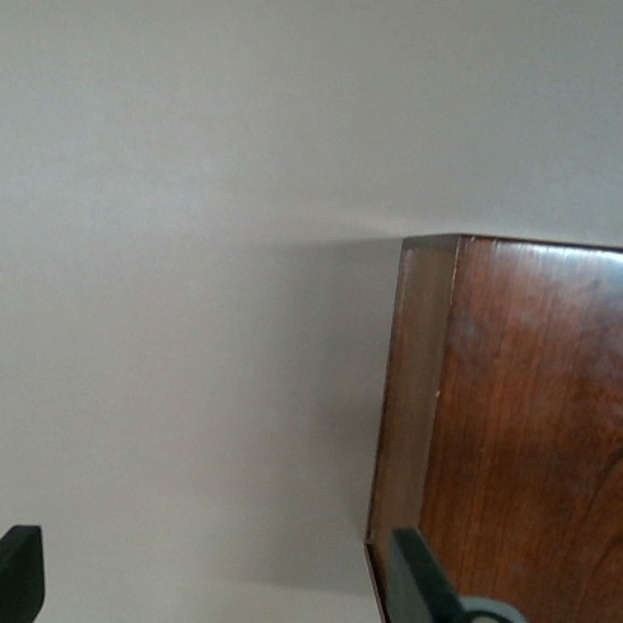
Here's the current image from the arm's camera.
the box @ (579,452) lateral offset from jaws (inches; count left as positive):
-9.6
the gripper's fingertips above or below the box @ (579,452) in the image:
below
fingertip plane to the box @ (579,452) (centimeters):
25.0
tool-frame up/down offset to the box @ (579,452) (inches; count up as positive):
-1.7
